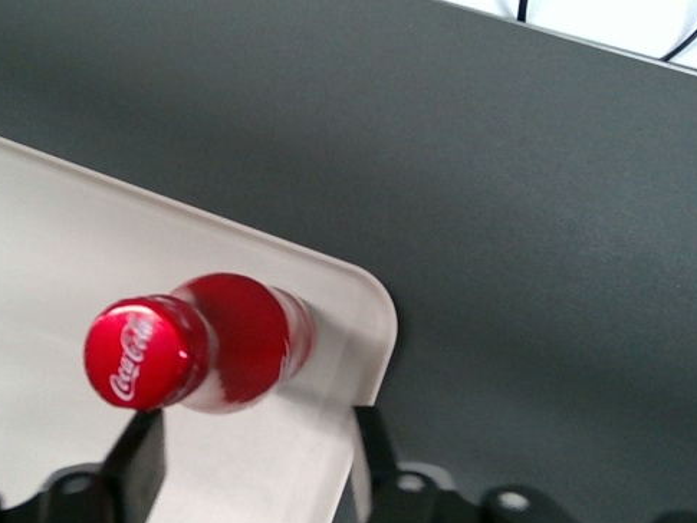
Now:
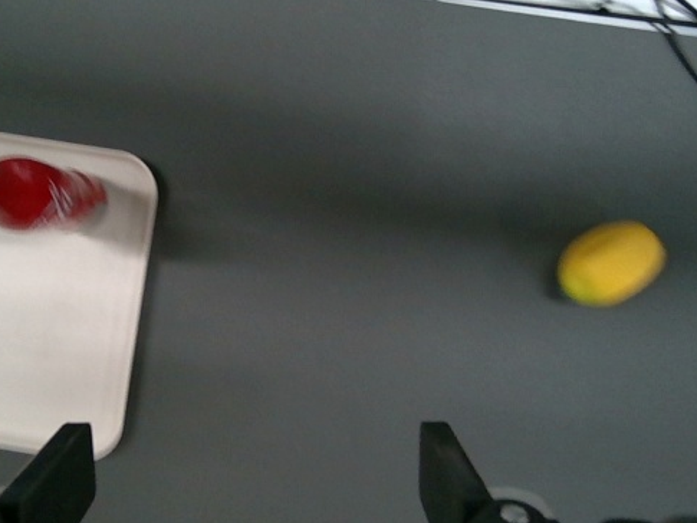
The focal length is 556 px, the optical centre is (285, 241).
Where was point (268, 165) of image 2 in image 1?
[570, 331]
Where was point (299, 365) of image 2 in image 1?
out of view
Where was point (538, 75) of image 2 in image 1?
out of view
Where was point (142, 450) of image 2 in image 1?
out of view
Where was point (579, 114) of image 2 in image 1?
out of view
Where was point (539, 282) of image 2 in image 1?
out of view
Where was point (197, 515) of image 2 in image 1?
out of view
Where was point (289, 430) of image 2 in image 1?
out of view
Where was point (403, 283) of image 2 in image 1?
out of view
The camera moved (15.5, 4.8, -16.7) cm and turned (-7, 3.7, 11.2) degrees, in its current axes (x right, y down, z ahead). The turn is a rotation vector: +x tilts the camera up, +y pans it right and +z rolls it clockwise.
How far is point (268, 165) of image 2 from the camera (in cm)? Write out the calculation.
Same point in image 1: (570, 331)
Lens distortion: small
Without the rotation = (570, 331) rotated by (7, -3.7, -11.2) degrees = (530, 210)
Shift in x = 530 - 268 = 262 px
Pixels from centre = 530 - 285 = 245 px
Depth = (focal length * move right - pixels from centre * move ahead) / shift = (556 * 15.5 - 245 * (-16.7)) / 262 = (8618 - (-4091.5)) / 262 = 12709.5 / 262 = 48.5 cm
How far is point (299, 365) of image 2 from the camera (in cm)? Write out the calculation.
Same point in image 1: out of view, so can't triangulate
Estimated depth ≈ 48.5 cm
